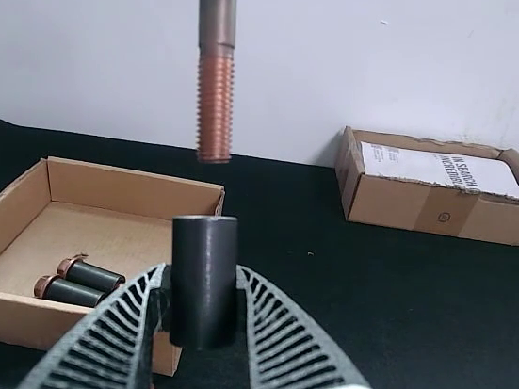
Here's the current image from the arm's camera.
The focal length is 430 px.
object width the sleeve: 1.9 centimeters
